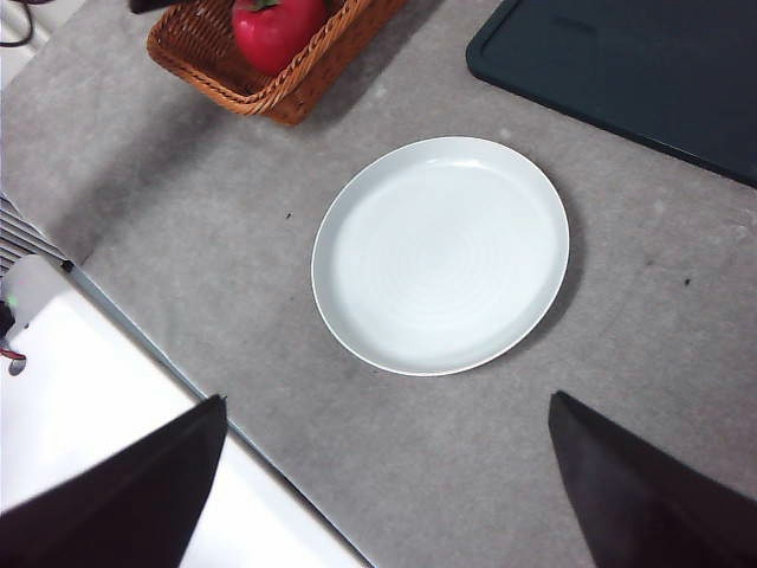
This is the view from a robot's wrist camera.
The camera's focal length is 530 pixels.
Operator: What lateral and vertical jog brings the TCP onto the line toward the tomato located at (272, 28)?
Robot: 3.9 inches to the left, then 4.3 inches up
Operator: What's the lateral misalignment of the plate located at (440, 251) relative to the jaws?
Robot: 1.5 inches to the right
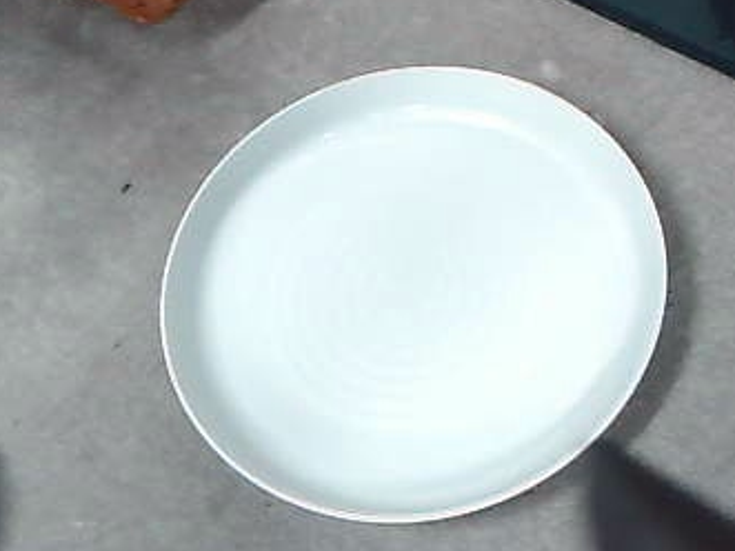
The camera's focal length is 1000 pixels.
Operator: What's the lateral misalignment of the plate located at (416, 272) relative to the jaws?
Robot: 1.9 inches to the right
